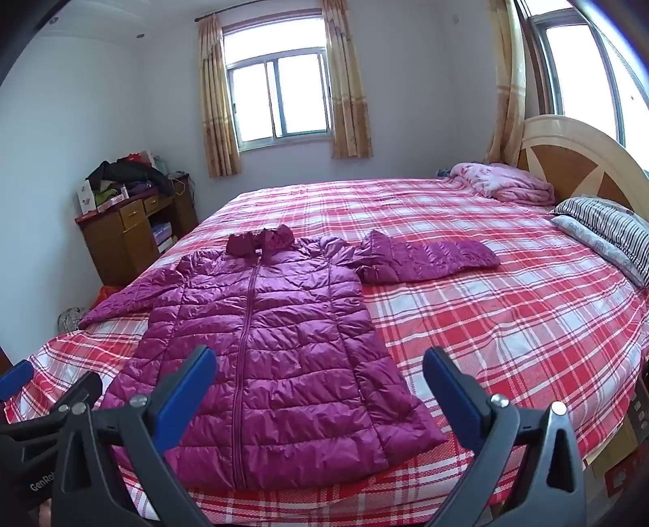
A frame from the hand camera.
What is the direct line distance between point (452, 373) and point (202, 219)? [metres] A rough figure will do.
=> roughly 2.80 metres
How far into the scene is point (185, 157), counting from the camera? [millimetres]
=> roughly 2106 millimetres
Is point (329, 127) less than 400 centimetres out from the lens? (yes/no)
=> yes
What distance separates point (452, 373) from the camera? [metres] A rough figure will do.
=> roughly 0.08 metres
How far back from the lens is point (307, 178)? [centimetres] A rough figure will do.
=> roughly 226 centimetres
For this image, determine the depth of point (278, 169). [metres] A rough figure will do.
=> roughly 2.23 metres
